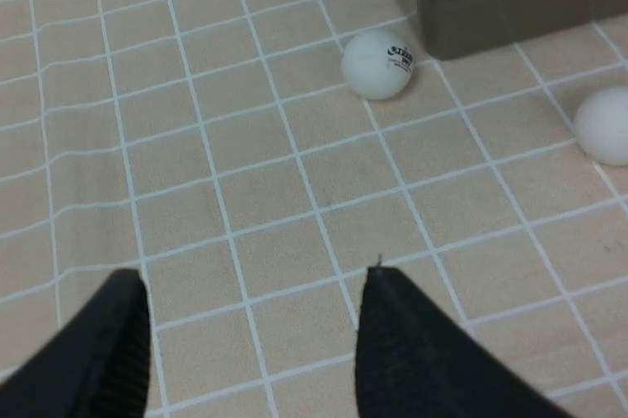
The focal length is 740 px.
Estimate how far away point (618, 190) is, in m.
0.37
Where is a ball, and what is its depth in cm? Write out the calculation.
Location: (619, 121)
Opposite edges: (619, 86), (619, 165)
Span in pixels = 165 - 86 = 79 px
Physical span ~ 3.9 cm
Depth = focal length * physical span / span in pixels = 740 * 3.9 / 79 = 36.5 cm
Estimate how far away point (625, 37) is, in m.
0.43
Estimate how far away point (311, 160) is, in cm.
40.9
